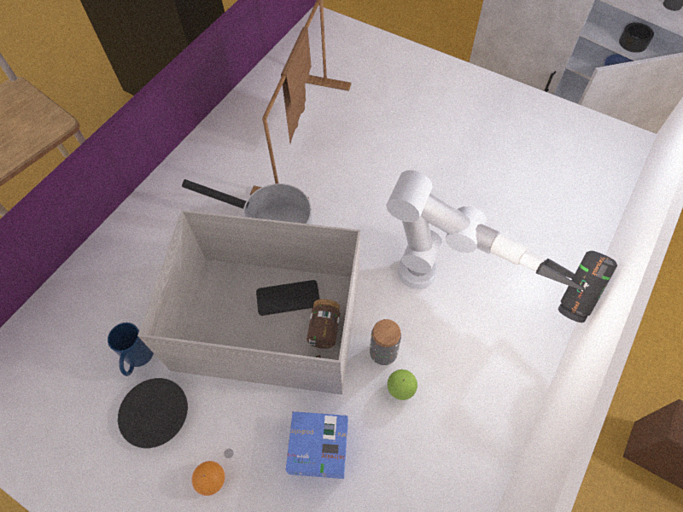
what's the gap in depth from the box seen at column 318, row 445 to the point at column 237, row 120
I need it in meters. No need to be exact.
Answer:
0.5 m
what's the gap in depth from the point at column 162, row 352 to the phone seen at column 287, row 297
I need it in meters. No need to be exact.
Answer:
0.2 m
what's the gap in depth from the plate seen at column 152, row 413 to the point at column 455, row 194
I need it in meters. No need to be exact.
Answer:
0.3 m
